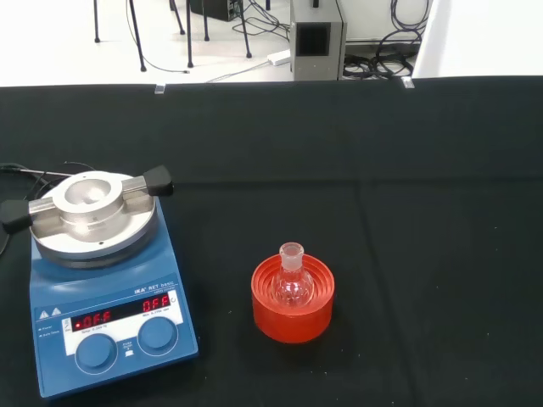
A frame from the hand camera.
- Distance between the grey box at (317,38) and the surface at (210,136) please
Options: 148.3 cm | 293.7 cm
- 148.3 cm
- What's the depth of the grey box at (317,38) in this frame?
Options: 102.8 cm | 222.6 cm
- 222.6 cm
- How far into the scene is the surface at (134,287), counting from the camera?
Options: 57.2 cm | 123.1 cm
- 57.2 cm
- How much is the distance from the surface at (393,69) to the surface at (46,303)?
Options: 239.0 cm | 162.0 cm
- 239.0 cm
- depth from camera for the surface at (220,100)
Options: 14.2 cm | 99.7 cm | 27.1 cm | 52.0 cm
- 99.7 cm
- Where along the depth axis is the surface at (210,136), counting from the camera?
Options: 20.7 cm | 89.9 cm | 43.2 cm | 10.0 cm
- 89.9 cm
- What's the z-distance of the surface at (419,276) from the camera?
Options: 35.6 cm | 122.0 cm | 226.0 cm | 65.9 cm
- 65.9 cm
